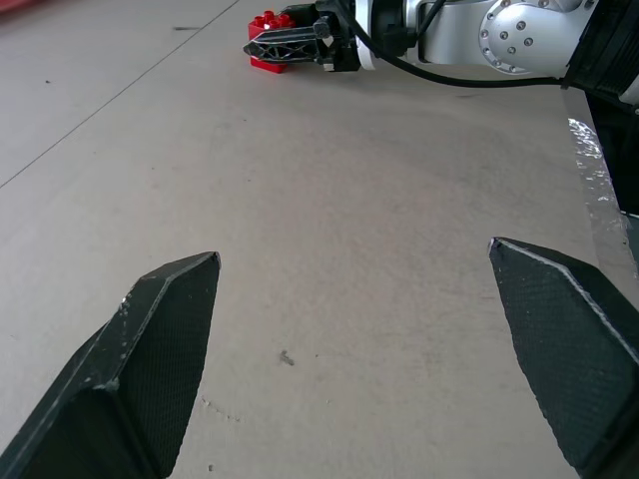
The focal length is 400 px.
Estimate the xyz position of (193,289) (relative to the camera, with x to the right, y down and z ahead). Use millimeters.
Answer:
(-27, 11, 85)

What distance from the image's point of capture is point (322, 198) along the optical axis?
0.261m

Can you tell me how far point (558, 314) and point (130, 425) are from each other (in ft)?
0.252

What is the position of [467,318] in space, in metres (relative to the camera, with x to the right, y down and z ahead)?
(0.078, 0.041, 0.206)

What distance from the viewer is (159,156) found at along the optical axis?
0.278 m

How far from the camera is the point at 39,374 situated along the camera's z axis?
17.3 centimetres

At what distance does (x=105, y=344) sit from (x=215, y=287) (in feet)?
0.130

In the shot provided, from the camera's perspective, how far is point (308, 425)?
166mm

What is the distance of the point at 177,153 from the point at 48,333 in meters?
0.147

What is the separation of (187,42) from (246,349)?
0.348m

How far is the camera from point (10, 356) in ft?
0.579

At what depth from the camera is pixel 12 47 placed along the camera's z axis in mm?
365

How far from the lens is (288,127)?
31.2cm

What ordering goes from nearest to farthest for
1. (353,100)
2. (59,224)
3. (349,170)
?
(59,224) → (349,170) → (353,100)

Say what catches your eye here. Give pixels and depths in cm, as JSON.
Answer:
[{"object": "red cube", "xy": [259, 30], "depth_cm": 34.4}]

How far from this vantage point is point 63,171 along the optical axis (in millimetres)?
261

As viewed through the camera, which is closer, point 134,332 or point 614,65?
point 134,332

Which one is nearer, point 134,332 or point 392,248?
point 134,332
